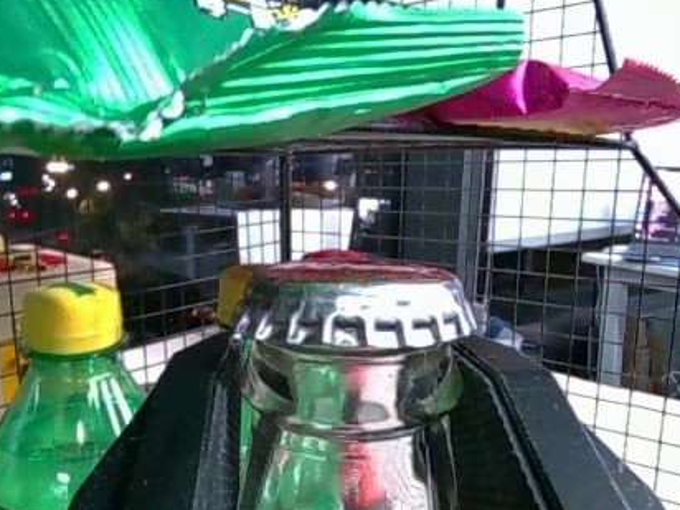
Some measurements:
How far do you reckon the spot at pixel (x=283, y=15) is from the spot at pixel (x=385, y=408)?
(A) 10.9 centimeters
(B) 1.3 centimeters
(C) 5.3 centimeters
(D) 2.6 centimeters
(C) 5.3 centimeters
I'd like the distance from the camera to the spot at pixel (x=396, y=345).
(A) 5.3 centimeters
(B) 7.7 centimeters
(B) 7.7 centimeters
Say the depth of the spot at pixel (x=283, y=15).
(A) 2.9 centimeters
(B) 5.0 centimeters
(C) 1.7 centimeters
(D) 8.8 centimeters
(D) 8.8 centimeters
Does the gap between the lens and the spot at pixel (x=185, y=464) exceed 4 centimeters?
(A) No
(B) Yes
(B) Yes
